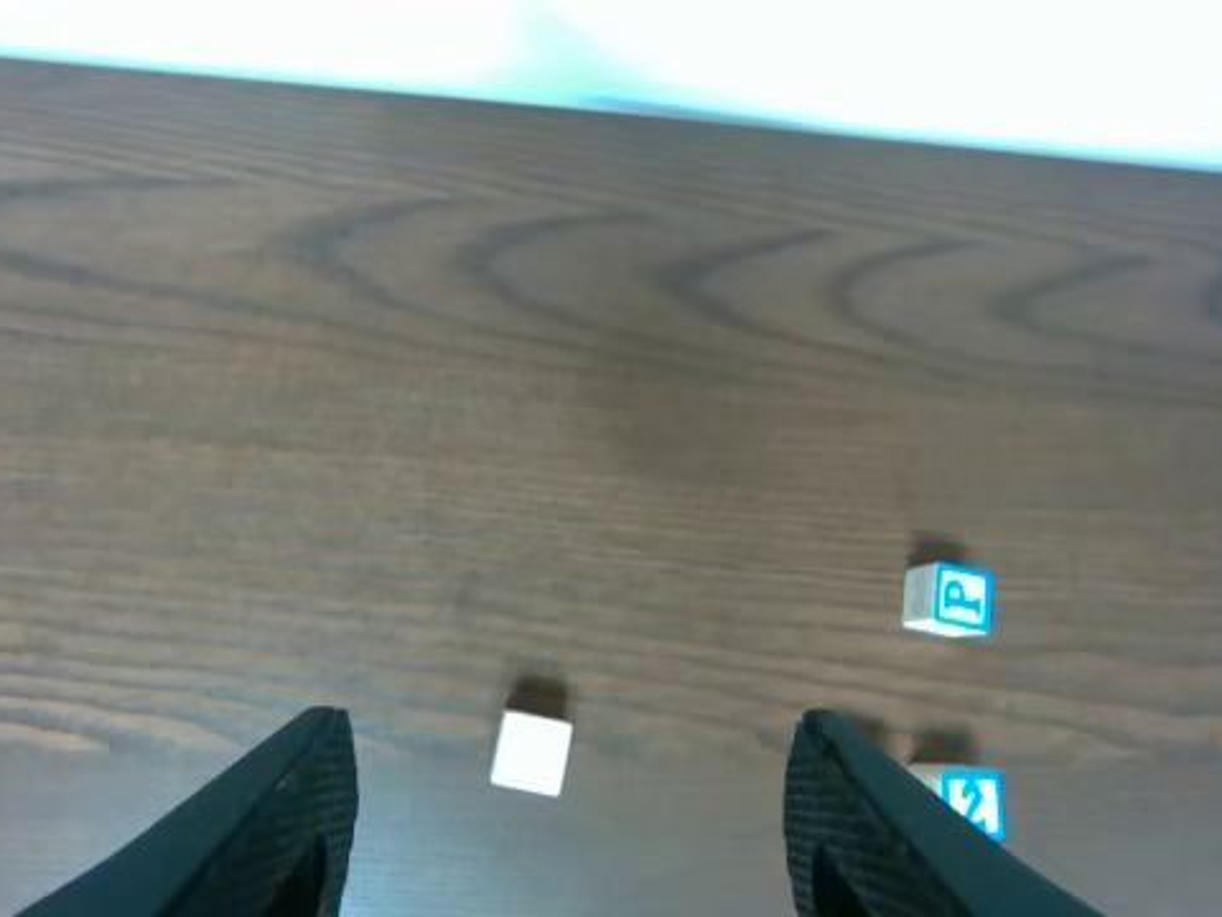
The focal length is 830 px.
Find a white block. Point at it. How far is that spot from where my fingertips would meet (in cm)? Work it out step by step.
Where the fingertips would meet: at (555, 751), depth: about 9.5 cm
White block: at (533, 747), depth: about 36.0 cm
Ahead = object depth - fingertip depth = 36.0 - 9.5 = 26.5 cm
Right of the fingertips: about -1.2 cm
Down from the fingertips: about 9.2 cm
Distance = sqrt(ahead^2 + right^2 + down^2) = sqrt(26.5^2 + (-1.2)^2 + 9.2^2) = 28.1 cm
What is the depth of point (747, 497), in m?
0.43
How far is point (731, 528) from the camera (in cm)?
42.5
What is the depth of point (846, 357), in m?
0.46
